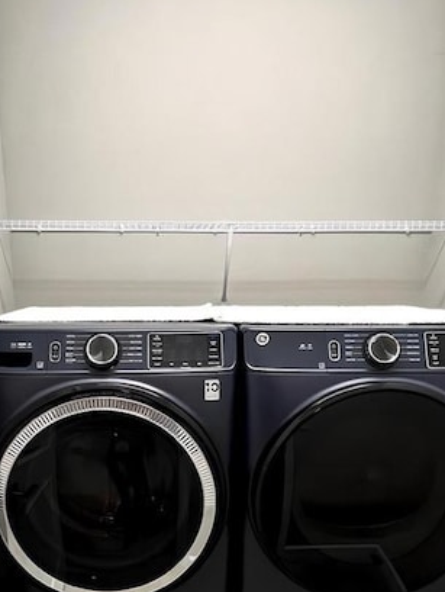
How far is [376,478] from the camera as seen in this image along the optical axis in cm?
131

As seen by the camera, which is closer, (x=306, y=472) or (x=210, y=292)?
(x=306, y=472)

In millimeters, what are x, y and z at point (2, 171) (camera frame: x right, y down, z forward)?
(-731, -389, 1918)

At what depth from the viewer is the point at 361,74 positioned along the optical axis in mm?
2035

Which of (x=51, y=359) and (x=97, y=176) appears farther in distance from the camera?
(x=97, y=176)

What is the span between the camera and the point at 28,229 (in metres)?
1.77

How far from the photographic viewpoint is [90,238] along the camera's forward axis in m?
1.97

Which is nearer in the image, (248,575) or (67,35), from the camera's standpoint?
(248,575)

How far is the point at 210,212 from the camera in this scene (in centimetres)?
201

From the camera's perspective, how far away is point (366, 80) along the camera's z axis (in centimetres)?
204

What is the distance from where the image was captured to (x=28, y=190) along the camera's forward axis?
6.42ft

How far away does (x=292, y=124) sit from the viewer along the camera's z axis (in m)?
2.02

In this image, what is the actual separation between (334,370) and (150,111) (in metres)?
1.13

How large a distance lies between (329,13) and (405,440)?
1.38 m

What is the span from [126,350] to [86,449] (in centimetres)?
25

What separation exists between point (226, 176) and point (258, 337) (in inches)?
33.1

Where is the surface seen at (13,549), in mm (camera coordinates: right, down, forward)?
(-489, 589, 1185)

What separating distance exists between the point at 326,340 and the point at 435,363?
0.25 m

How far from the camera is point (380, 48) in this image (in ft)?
6.68

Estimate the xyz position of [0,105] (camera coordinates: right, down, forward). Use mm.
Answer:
(-723, -591, 1927)

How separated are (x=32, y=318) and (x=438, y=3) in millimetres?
1595
